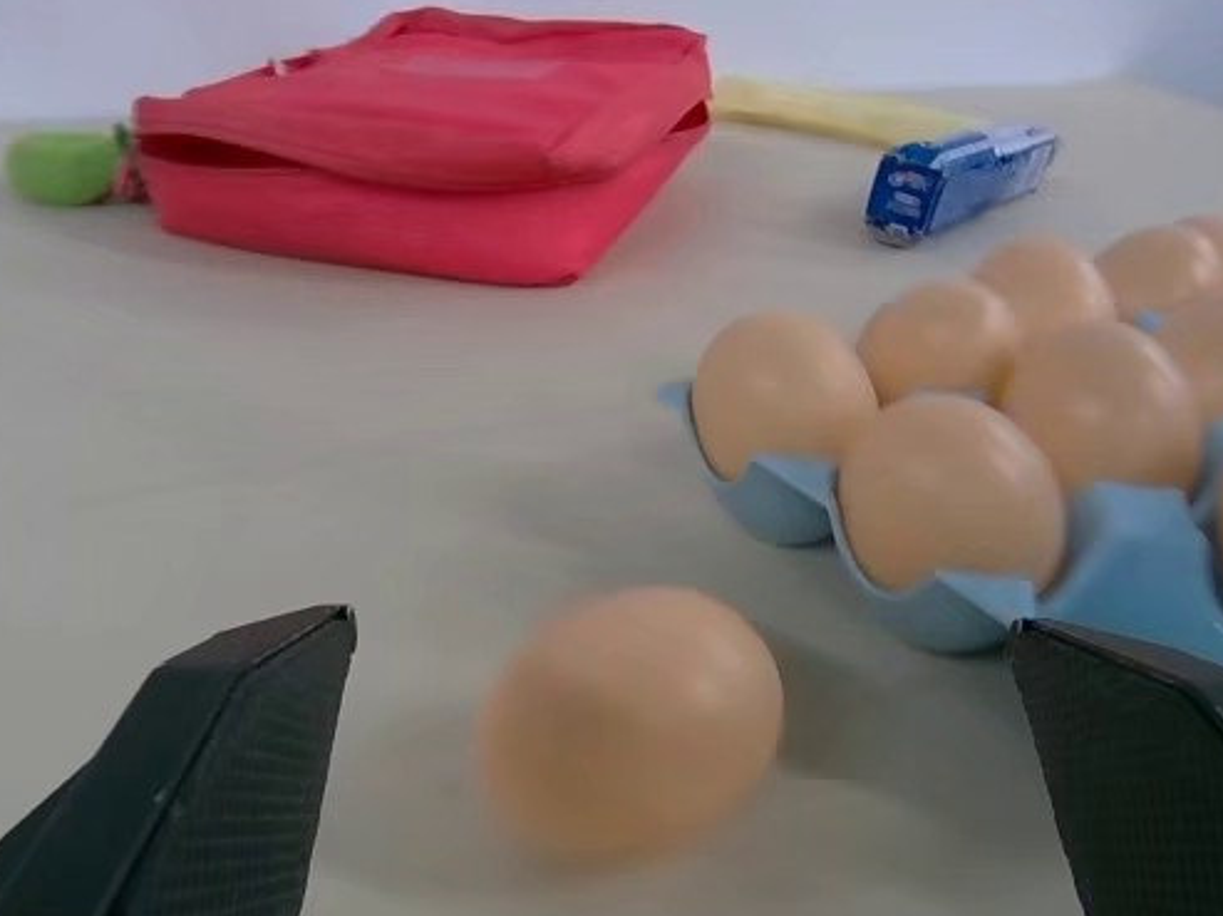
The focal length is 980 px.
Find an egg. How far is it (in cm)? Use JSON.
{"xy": [631, 721], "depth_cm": 13.7}
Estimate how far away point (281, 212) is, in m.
0.37
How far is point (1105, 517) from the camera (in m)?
0.18
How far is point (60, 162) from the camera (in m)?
0.41
